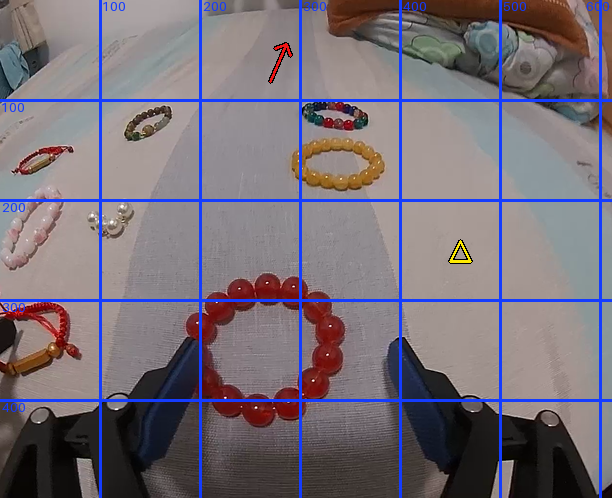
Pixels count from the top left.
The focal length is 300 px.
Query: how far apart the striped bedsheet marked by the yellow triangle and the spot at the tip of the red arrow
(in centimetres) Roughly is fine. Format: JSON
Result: {"answer_cm": 62}
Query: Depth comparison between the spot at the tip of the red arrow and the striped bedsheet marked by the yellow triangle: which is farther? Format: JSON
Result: {"answer": "spot at the tip of the red arrow"}
